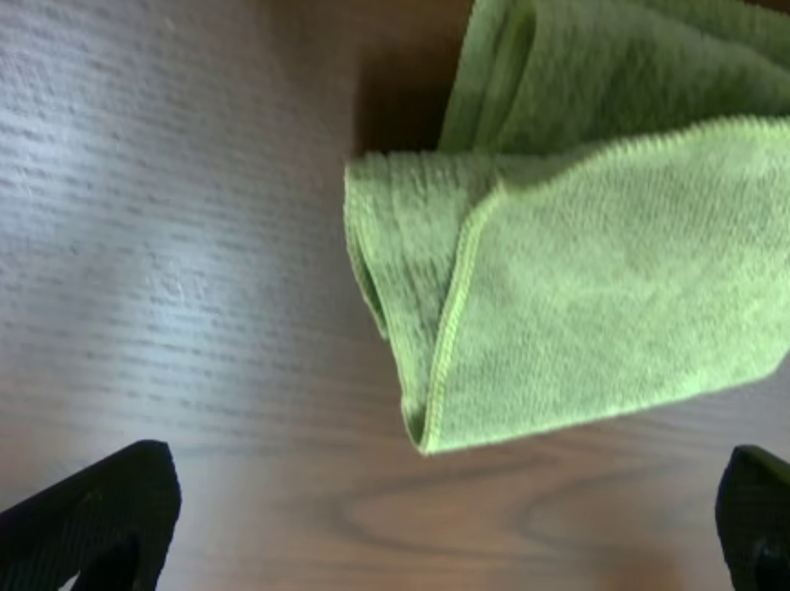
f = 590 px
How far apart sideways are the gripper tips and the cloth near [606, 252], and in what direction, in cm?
right 4.2 cm
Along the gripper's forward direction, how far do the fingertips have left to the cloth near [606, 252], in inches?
2.6 in
